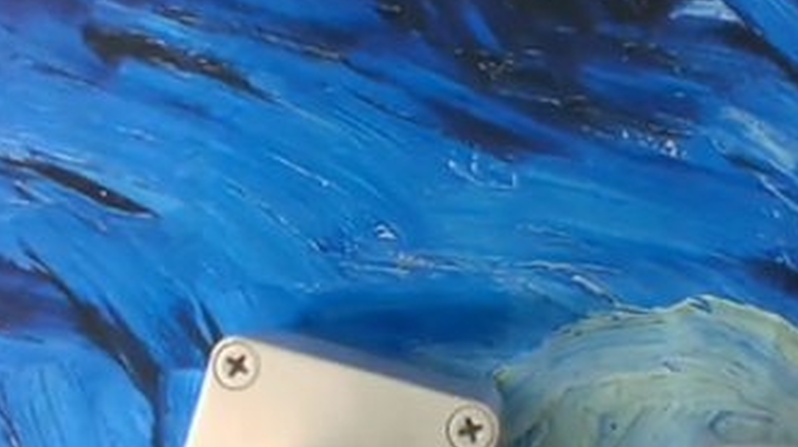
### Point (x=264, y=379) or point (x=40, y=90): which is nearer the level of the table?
It's point (x=40, y=90).

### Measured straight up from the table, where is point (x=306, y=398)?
Its height is 8.2 cm.

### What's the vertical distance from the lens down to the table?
The camera is at 35.1 cm.

